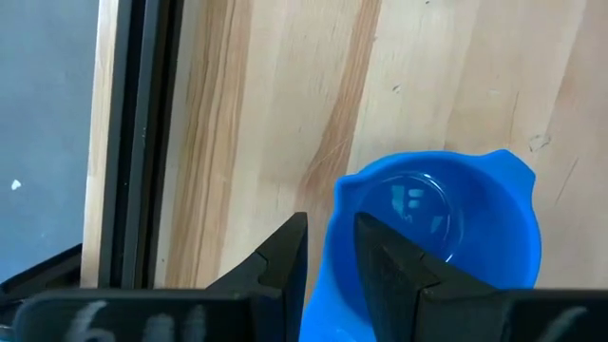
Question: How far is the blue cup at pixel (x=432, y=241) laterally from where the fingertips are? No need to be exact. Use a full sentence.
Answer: The lateral offset of the blue cup at pixel (x=432, y=241) from the gripper fingertips is 2 in right.

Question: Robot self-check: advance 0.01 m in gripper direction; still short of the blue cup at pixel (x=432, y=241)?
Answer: Yes

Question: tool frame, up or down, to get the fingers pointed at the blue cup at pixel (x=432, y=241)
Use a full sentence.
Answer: To aim directly at the blue cup at pixel (x=432, y=241), the end effector must shift, in its own frame, down.

